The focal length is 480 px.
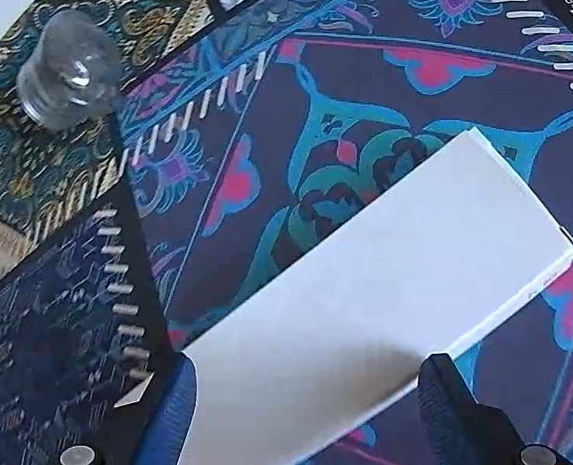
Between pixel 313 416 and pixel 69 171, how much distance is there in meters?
0.16

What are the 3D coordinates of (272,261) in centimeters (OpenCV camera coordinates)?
(-0.4, 0.9, 14.9)

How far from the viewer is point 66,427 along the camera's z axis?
0.17 m

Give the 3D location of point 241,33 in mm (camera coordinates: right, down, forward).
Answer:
(-19, -82, 183)

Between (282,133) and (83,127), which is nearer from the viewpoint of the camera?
(282,133)

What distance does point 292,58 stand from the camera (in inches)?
6.61

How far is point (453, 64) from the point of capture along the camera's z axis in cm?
14.0

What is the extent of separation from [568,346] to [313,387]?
6.8cm

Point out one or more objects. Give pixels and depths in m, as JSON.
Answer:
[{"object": "flat white box", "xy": [371, 293], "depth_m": 0.116}]

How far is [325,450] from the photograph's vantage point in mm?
125

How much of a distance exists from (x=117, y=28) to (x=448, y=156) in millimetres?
188

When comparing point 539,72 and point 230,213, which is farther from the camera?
point 230,213

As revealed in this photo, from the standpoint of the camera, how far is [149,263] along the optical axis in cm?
17.0

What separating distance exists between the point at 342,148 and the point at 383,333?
63mm

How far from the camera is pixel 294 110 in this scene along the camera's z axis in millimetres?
161

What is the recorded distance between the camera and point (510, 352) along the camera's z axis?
111 millimetres

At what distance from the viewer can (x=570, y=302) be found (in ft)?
0.35

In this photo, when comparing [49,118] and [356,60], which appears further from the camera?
[49,118]
